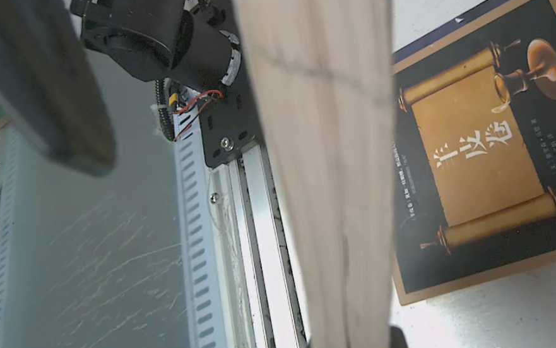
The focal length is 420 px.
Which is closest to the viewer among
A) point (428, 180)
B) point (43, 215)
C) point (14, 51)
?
point (14, 51)

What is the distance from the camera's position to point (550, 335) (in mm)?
233

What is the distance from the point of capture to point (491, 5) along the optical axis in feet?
0.921

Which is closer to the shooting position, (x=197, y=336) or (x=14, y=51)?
(x=14, y=51)

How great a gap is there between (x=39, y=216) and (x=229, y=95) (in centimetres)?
33.8

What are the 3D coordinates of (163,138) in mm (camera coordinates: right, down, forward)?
(-121, -39, 478)

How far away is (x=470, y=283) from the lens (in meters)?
0.261

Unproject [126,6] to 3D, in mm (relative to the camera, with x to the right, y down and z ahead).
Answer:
(-114, -121, 323)

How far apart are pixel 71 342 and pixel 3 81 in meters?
0.492

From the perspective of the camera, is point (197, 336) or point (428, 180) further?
point (197, 336)

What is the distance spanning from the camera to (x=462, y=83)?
0.277 m

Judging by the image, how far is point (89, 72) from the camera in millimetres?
82

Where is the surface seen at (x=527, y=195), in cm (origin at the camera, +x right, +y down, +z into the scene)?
(15.1, 1.1, 24.5)

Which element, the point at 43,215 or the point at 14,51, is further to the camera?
the point at 43,215

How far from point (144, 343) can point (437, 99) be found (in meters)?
0.333

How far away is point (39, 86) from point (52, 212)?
0.567 metres

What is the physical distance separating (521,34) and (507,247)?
0.434 feet

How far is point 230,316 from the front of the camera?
37.3cm

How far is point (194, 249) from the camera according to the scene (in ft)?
1.357

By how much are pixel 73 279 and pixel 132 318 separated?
0.117 m

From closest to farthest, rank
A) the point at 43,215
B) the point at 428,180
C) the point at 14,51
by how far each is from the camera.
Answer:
the point at 14,51 < the point at 428,180 < the point at 43,215

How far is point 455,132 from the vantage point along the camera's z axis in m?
0.274

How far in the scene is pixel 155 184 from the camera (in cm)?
47.0
